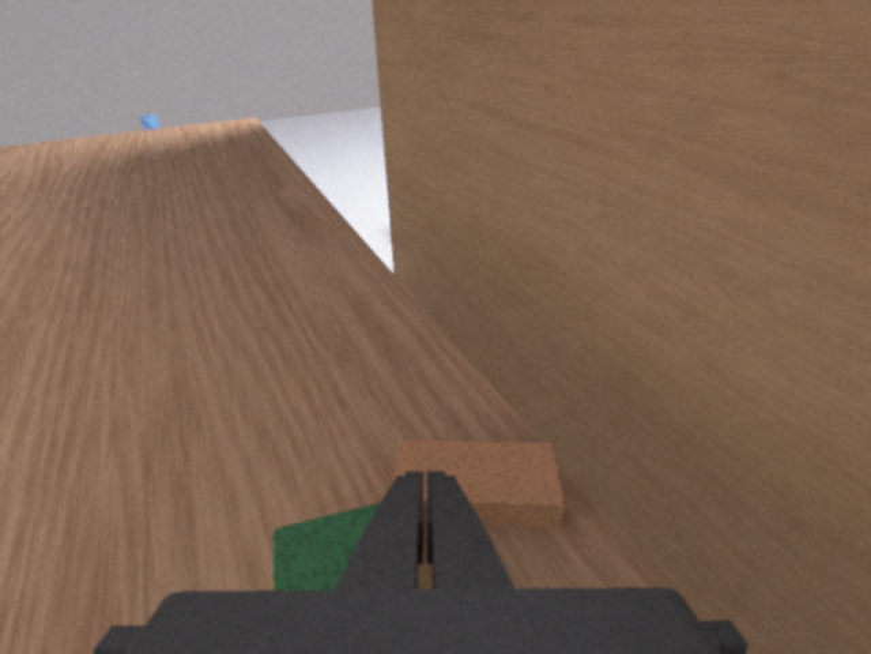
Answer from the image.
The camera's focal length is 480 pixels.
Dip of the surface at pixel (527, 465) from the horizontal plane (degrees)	0
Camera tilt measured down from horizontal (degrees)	35
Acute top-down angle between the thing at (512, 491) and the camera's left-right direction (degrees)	2
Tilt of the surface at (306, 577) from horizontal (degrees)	0
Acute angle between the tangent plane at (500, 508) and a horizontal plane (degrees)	87
